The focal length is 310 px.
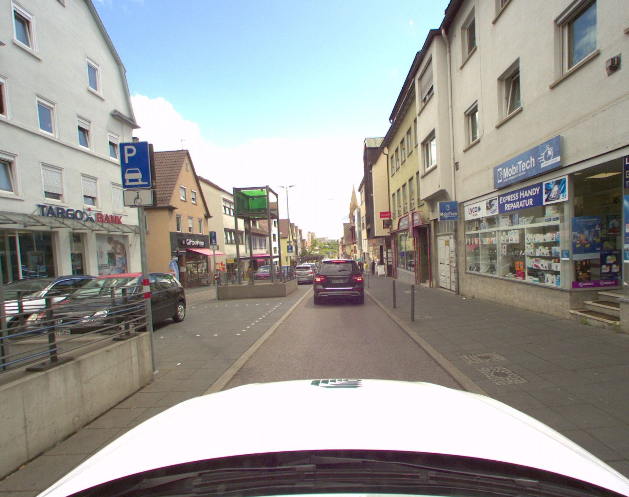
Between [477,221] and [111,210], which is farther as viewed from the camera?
[111,210]

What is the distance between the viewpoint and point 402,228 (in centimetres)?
1897

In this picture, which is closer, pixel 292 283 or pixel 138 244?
pixel 292 283

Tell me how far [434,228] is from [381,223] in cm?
1344

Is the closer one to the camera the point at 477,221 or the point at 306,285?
the point at 477,221

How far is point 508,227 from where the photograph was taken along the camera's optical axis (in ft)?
26.3

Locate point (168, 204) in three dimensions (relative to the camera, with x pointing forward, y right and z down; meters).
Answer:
(24.52, -10.99, -3.27)

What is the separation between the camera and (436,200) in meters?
13.4

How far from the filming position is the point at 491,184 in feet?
28.6

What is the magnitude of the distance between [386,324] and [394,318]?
63cm

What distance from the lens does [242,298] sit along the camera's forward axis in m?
14.5

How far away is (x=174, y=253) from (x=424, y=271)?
18.8 m

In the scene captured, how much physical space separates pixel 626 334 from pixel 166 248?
83.3 ft

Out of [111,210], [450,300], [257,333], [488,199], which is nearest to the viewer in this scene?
[257,333]

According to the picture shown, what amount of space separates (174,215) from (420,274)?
19194 mm

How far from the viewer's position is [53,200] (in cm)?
1476

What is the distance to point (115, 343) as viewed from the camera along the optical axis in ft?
12.5

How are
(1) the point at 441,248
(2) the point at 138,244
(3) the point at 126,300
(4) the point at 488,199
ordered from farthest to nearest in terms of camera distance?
(2) the point at 138,244, (1) the point at 441,248, (4) the point at 488,199, (3) the point at 126,300

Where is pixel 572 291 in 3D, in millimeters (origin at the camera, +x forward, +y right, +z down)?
(5855, 5177, 854)

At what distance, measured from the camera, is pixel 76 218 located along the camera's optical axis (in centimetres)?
1481

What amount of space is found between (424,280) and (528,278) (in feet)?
29.8

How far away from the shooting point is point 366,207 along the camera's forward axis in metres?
31.6

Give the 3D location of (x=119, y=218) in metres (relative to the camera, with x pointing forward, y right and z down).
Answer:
(17.69, -10.59, -1.60)
